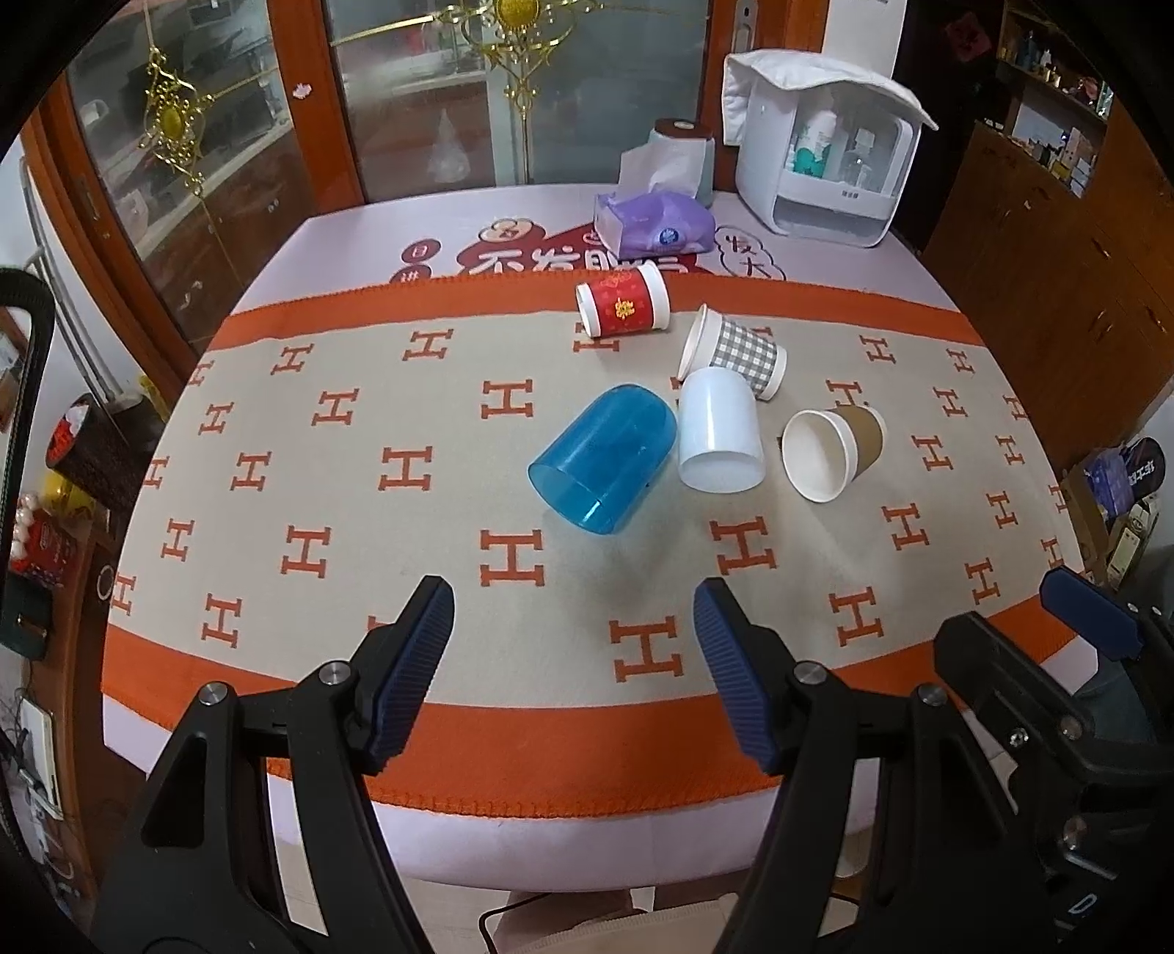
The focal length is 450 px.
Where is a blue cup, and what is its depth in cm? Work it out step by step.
Position in the image: (601, 465)
Edge pixels: (558, 512), (666, 404)
Size in the image = sqrt((666 - 558)^2 + (512 - 404)^2) = 153 px
True size ≈ 11.6 cm
Depth = focal length * true size / size in the image = 450 * 11.6 / 153 = 34.1 cm
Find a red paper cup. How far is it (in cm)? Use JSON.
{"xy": [625, 299], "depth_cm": 40.5}
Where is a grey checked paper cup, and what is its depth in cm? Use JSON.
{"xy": [715, 343], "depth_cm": 36.3}
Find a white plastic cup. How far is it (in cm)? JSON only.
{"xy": [719, 452], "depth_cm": 31.3}
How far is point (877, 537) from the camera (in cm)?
33.0
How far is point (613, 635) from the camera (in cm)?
29.6
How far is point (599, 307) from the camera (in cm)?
40.8
